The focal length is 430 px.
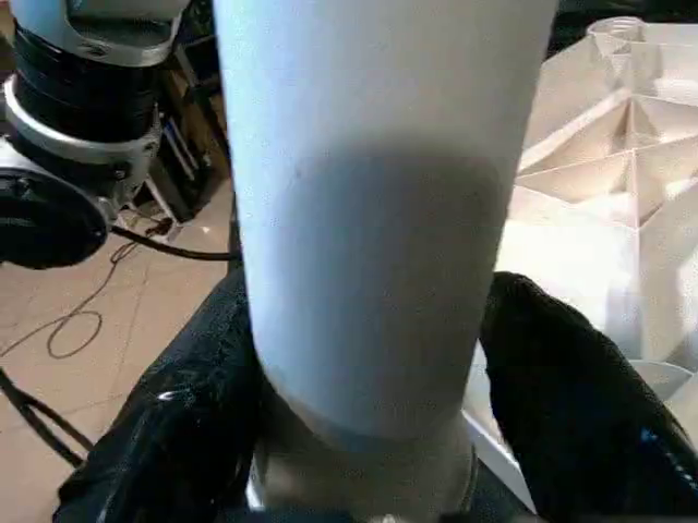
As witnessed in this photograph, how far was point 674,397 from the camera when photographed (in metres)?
0.211

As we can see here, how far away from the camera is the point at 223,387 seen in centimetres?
6.5

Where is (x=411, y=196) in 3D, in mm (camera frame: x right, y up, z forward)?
(8, 7, 50)

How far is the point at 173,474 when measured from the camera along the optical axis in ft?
0.188

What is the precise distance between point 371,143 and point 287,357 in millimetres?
36

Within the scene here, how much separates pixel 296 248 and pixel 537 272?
30.1cm

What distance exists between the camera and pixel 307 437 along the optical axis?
0.072m

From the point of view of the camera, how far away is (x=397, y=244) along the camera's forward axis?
5.3cm

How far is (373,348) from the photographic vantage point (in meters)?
0.061

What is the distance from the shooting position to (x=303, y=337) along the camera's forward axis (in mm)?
62

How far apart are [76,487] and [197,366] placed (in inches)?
0.82

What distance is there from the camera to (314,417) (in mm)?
70

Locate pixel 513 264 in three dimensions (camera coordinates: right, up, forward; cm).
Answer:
(12.9, -0.4, 32.8)

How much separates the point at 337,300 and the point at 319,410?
0.073 feet

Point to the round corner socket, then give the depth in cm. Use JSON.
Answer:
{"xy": [661, 376], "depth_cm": 21.9}
